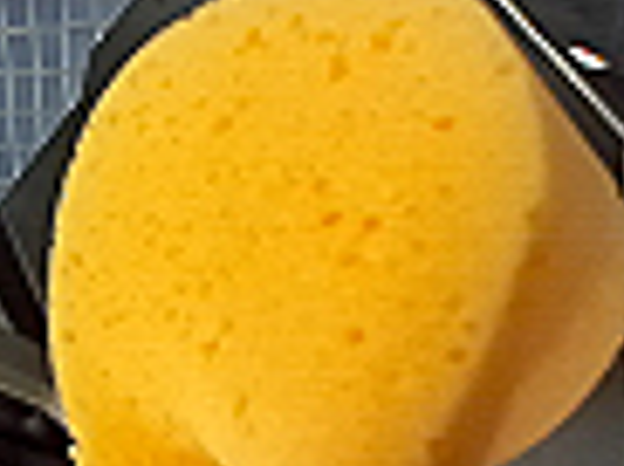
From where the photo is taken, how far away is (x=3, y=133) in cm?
79.1

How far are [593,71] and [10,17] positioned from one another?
71.6 cm

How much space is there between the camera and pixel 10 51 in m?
0.76

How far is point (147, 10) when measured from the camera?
14.97 inches

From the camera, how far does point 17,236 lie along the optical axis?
50.9cm

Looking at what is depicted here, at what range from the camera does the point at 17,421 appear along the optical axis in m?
0.28

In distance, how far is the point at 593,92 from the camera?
11.39 inches

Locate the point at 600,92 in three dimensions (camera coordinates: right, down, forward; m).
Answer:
(0.123, -0.061, 0.292)

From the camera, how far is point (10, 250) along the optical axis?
1.661 feet

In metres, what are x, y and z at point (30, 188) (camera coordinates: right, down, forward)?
(-0.249, -0.040, 0.498)

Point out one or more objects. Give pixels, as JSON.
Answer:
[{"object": "sponge", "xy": [325, 263]}]

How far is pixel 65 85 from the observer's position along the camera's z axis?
739 mm
